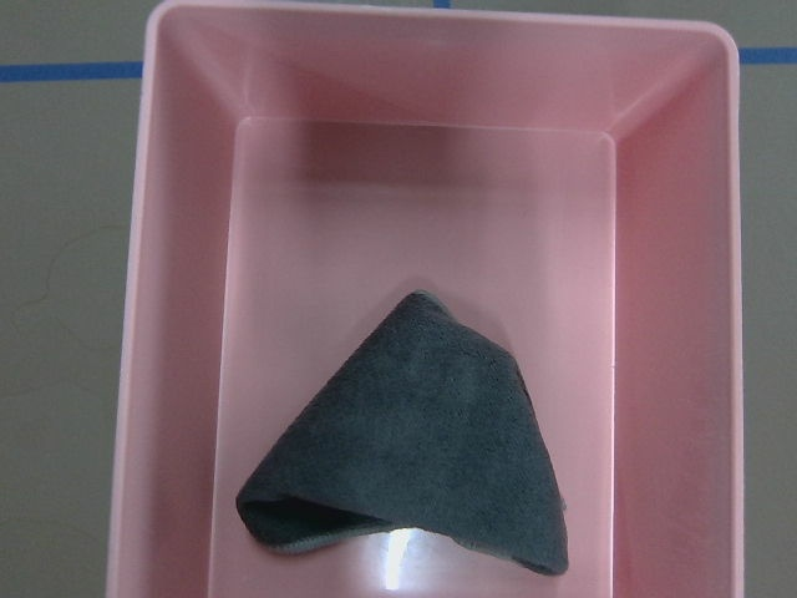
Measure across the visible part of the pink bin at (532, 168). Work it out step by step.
Real size ≈ 24.6 cm
Edge pixels: (127, 298), (739, 298)
Apparent size = 739 − 127 = 612 px
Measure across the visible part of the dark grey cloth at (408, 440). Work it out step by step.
Real size ≈ 12.4 cm
Edge pixels: (402, 527), (421, 292)
Apparent size = √((421 − 402)² + (527 − 292)²) = 236 px
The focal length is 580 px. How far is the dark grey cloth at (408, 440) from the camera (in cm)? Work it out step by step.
Distance = focal length × real size ÷ apparent size = 580 × 12.4 ÷ 236 = 30.5 cm
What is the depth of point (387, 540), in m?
0.324
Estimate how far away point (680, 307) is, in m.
0.273
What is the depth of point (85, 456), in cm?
32.4
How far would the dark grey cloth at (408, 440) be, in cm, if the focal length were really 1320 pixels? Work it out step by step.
Distance = focal length × real size ÷ apparent size = 1320 × 12.4 ÷ 236 = 69.4 cm
